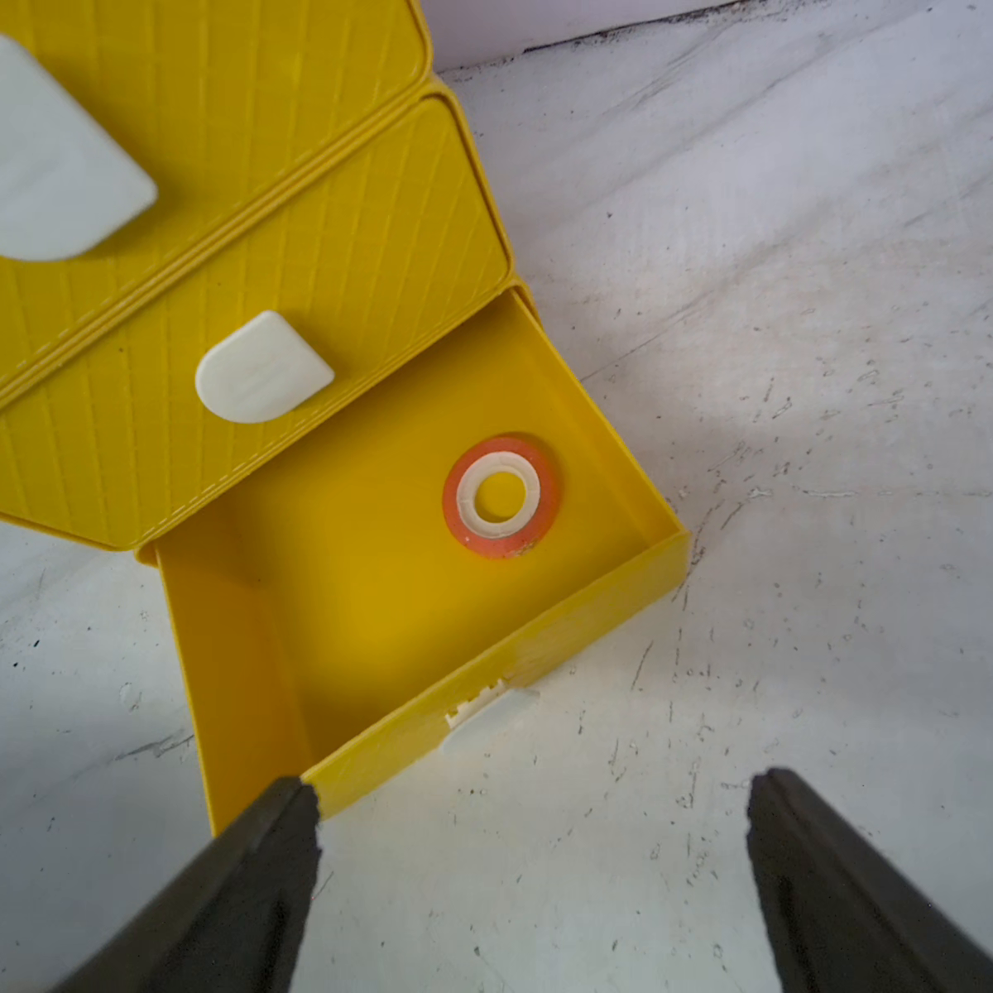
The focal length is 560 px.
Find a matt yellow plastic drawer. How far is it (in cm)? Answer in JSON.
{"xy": [379, 256], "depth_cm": 18.0}
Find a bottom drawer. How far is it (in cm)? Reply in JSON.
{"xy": [346, 622], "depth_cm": 26.5}
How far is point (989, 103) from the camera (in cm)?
27.7
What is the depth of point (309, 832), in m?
0.09
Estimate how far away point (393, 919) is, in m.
0.22
